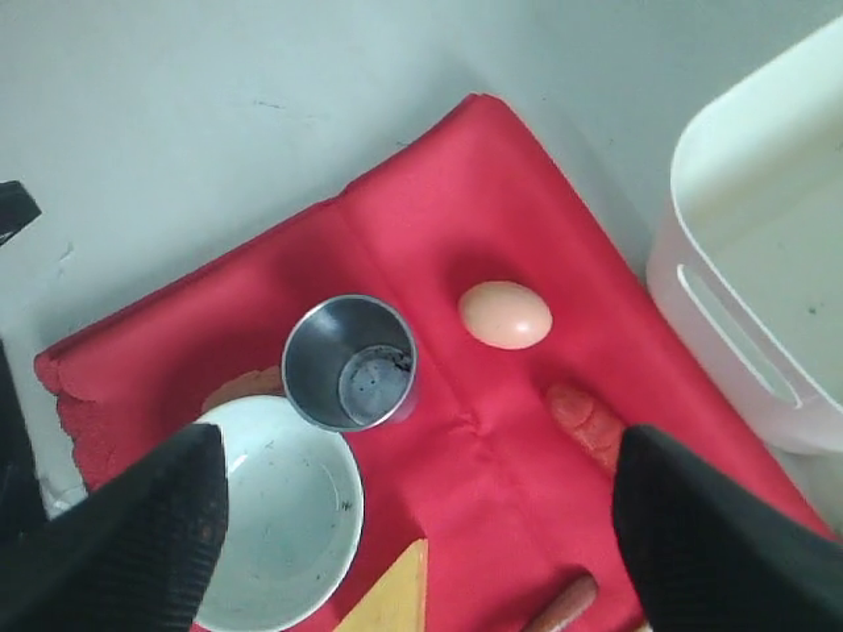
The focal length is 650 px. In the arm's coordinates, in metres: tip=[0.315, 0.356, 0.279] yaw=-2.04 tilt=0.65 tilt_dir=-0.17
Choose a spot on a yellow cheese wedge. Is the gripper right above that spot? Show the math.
Yellow cheese wedge: at (390, 606)
Spot straight below the gripper: (515, 468)
Offset right in the picture ≈ -0.069 m
Offset up in the picture ≈ -0.074 m
Picture right, in the arm's axes = (cos(yaw), sin(yaw)) = (cos(-2.04), sin(-2.04)) = (-0.452, -0.892)
Picture up, in the arm's axes = (-sin(yaw), cos(yaw)) = (0.892, -0.452)
Move = offset right * picture right + offset up * picture up = -0.069 * (-0.452, -0.892) + (-0.074) * (0.892, -0.452) = (-0.035, 0.095) m
Target = tip + move = (0.315, 0.356) + (-0.035, 0.095) = (0.280, 0.451) m
Distance to move = sqrt((-0.035)^2 + 0.095^2) = 0.101 m
Lined up (within 0.02 m)? 0.101 >= 0.02, so no
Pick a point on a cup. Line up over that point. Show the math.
Cup: at (349, 361)
Spot straight below the gripper: (515, 468)
Offset right in the picture ≈ -0.111 m
Offset up in the picture ≈ 0.068 m
Picture right, in the arm's axes = (cos(yaw), sin(yaw)) = (cos(-2.04), sin(-2.04)) = (-0.452, -0.892)
Picture up, in the arm's axes = (-sin(yaw), cos(yaw)) = (0.892, -0.452)
Move = offset right * picture right + offset up * picture up = -0.111 * (-0.452, -0.892) + 0.068 * (0.892, -0.452) = (0.111, 0.068) m
Target = tip + move = (0.315, 0.356) + (0.111, 0.068) = (0.426, 0.424) m
Distance to move = sqrt(0.111^2 + 0.068^2) = 0.130 m
Already lined up (within 0.02 m)? 0.130 >= 0.02, so no
